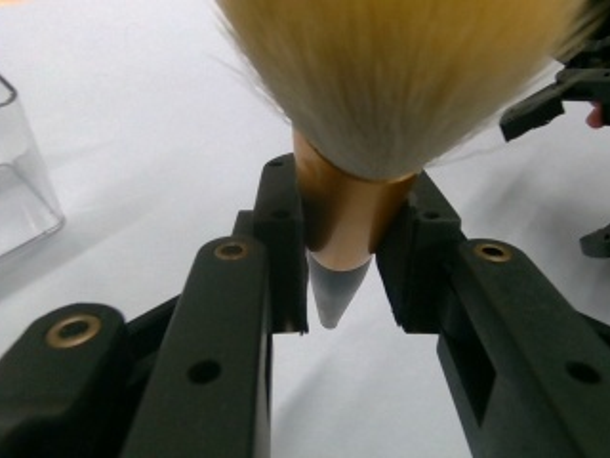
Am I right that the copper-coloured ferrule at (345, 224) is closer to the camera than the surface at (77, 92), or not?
yep
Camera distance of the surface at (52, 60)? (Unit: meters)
Looks like 0.300 meters.
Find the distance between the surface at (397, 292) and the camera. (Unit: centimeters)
Depth: 9.6 centimeters.
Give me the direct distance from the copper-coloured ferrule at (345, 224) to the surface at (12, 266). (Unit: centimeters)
About 19.9 centimeters.
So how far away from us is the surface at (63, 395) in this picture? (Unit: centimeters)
Maybe 5.1 centimeters.
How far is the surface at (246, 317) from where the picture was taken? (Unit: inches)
Somewhere near 2.5 inches.
